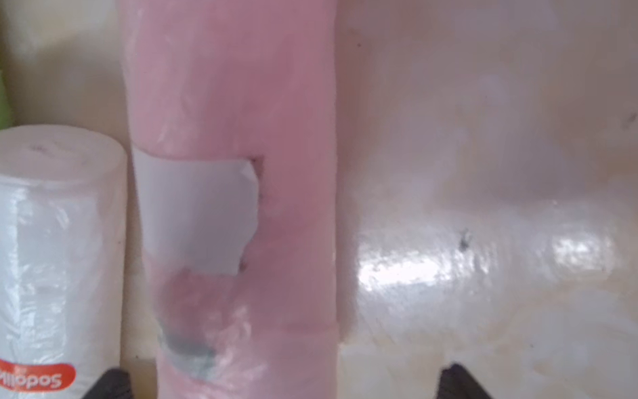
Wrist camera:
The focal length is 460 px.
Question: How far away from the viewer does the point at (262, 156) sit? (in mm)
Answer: 86 millimeters

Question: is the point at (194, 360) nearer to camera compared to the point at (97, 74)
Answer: yes

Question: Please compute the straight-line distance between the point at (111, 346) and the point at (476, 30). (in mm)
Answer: 145 millimeters

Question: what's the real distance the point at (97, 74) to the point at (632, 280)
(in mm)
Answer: 165 millimeters

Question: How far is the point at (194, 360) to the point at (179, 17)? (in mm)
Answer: 70 millimeters

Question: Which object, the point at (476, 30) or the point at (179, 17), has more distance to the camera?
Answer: the point at (476, 30)

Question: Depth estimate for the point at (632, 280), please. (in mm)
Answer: 132 millimeters

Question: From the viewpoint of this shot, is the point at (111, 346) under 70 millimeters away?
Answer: no

